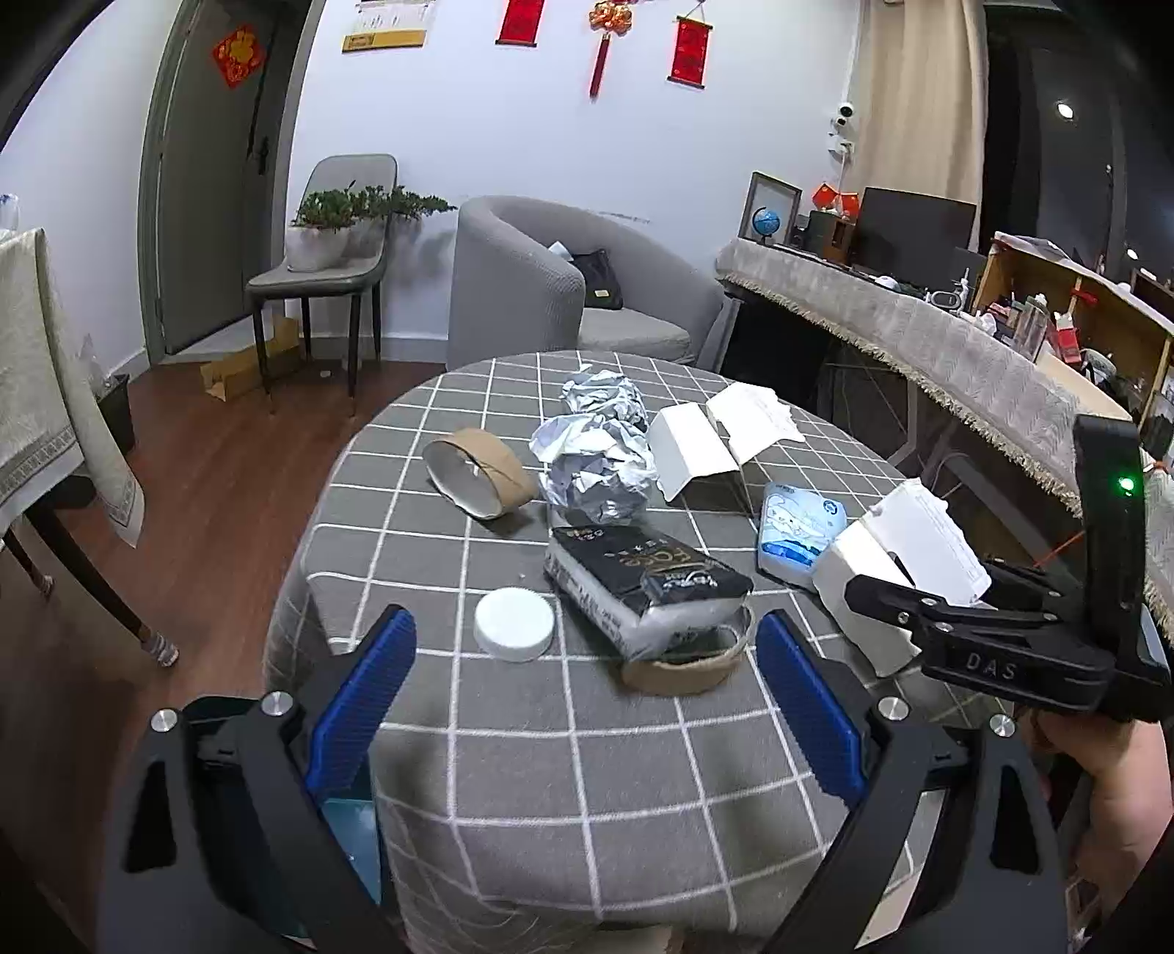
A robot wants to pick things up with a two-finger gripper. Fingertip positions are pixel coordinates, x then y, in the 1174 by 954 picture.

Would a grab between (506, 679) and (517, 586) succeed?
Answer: Yes

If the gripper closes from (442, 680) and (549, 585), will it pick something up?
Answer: No

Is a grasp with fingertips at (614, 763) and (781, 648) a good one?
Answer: No

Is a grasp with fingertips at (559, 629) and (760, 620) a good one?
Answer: Yes

